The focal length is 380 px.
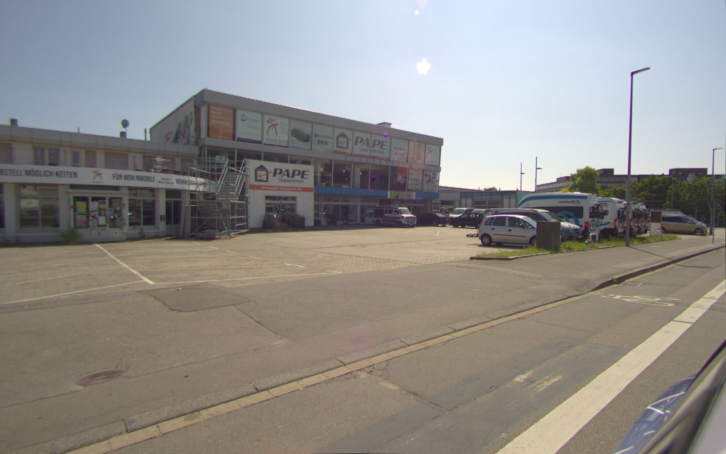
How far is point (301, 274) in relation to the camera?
10.4 m

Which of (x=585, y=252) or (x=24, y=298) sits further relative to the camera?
(x=585, y=252)

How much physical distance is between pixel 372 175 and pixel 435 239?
26.4 metres

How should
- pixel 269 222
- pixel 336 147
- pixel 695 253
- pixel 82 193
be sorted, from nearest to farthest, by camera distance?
pixel 695 253 < pixel 82 193 < pixel 269 222 < pixel 336 147

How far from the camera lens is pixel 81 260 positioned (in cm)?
1371

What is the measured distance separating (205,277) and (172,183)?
15531 millimetres

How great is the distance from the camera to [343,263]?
42.4 feet

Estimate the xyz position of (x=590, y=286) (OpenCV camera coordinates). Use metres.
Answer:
(5.53, 1.46, 8.92)

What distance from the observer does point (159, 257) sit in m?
14.8

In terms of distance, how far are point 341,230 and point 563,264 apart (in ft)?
76.8

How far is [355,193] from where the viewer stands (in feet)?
132

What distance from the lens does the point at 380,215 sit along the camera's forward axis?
1644 inches

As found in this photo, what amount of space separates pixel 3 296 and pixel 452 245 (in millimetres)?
17418

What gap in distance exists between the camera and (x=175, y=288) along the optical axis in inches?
327

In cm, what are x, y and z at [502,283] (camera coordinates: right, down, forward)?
(328, 133, 853)

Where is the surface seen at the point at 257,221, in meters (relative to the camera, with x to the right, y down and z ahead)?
(-8.51, -0.11, 31.72)

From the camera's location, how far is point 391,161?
1710 inches

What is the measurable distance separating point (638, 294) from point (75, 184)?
2389 cm

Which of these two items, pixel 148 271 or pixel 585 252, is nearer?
pixel 148 271

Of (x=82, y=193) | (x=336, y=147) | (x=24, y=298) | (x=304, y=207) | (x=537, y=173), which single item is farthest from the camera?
(x=537, y=173)

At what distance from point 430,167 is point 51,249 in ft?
130

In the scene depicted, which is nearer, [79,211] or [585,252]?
[585,252]

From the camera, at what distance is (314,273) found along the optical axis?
10.4 meters
